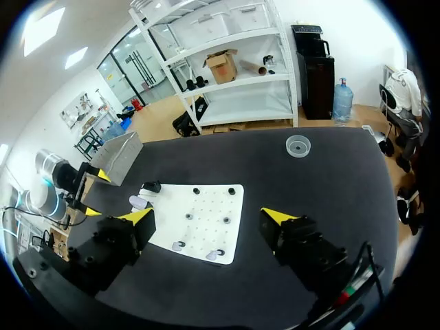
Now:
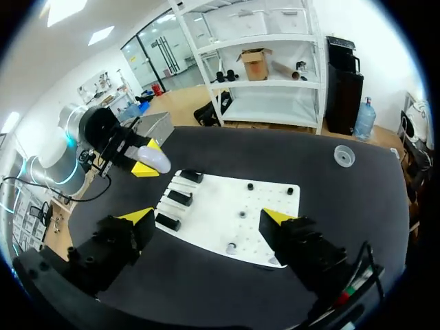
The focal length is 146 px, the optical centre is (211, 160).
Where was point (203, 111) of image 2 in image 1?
[181, 120]
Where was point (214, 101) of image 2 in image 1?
[188, 109]
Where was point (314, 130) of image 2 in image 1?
[291, 121]
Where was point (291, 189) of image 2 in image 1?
[232, 189]
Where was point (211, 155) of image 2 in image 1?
[169, 166]
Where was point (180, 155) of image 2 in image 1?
[147, 169]
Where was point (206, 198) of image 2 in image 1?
[163, 205]
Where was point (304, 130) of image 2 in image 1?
[281, 122]
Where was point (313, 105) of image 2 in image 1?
[287, 96]
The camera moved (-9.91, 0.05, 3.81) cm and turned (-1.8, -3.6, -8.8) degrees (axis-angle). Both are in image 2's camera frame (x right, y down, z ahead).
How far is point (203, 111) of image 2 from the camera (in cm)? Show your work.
Match in image 1: (181, 120)
Lens distortion: small
Corrected for the turn = (181, 120) rotated by (1.8, 3.6, 8.8) degrees = (197, 112)
Shift in x = 197 − 203 = -6 px, too small to triangulate
Depth by eye ≈ 192.7 cm
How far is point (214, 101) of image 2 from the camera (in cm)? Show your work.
Match in image 1: (188, 109)
Lens distortion: small
Corrected for the turn = (188, 109) rotated by (1.8, 3.6, 8.8) degrees = (206, 102)
Shift in x = 206 − 214 = -8 px, too small to triangulate
Depth by eye ≈ 153.9 cm
